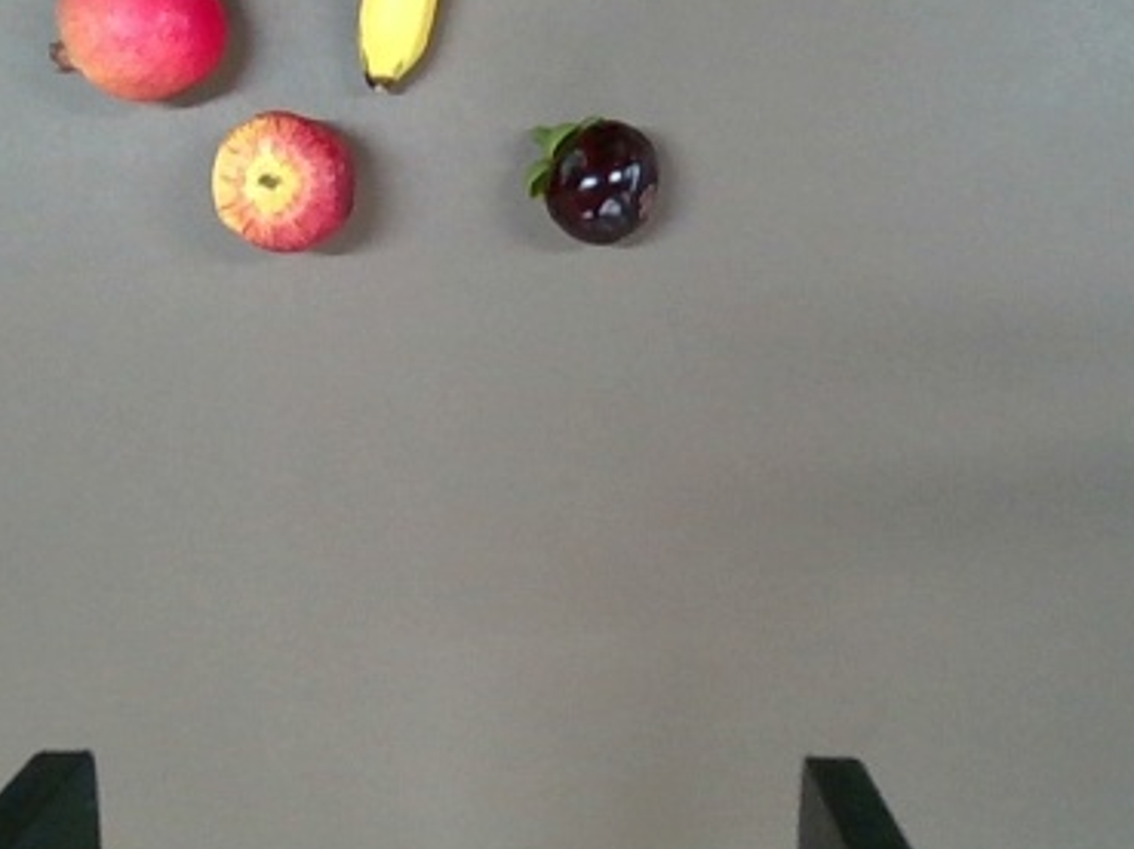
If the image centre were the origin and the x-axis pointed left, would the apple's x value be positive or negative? positive
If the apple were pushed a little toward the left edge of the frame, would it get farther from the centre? yes
